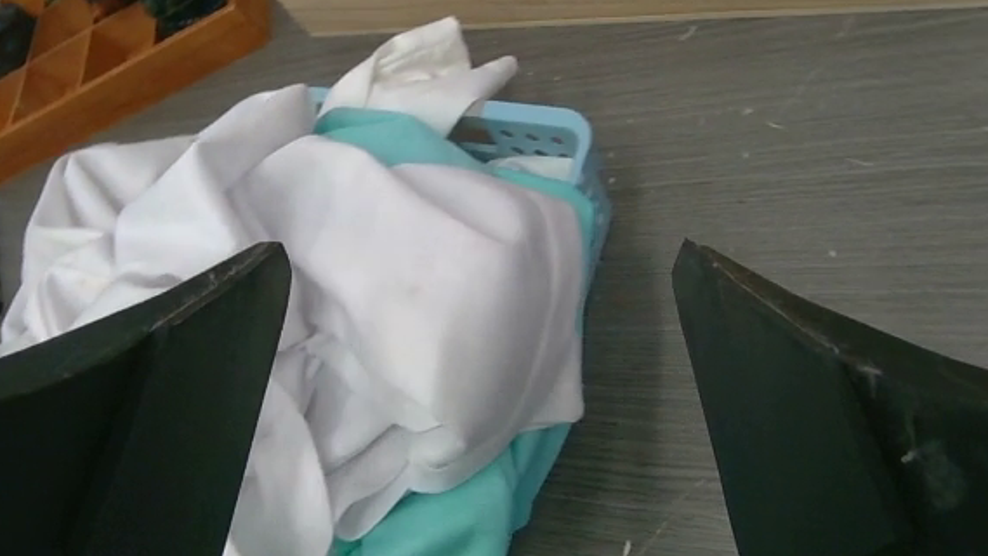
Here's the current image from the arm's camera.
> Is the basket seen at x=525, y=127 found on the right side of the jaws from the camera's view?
Yes.
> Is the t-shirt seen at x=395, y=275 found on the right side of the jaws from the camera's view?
No.
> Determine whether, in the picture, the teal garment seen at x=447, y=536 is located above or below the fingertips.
Below.
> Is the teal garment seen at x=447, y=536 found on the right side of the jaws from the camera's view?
No.
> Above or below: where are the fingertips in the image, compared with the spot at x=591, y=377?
Above.
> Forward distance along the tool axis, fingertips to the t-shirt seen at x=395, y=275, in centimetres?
4.0 centimetres.
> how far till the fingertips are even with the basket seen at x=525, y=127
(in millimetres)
163 millimetres.
